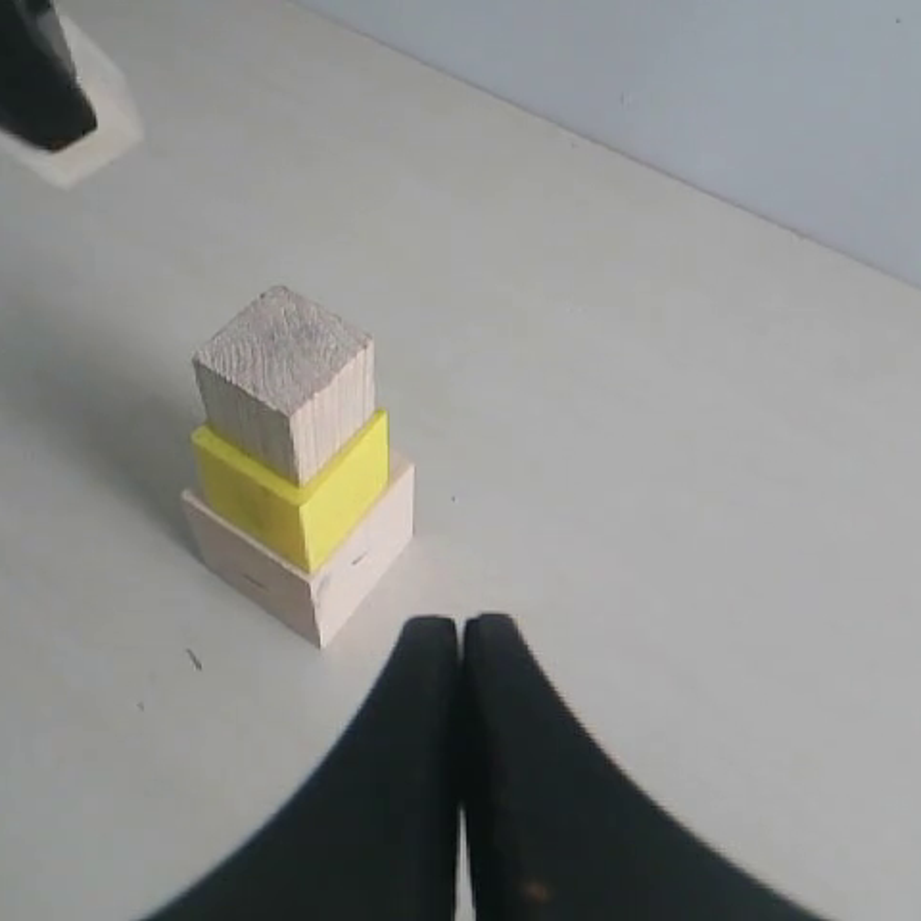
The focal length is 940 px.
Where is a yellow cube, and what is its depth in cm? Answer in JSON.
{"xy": [300, 522], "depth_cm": 38.7}
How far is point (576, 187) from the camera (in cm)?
71.0
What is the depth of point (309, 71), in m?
0.780
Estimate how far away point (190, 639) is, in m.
0.492
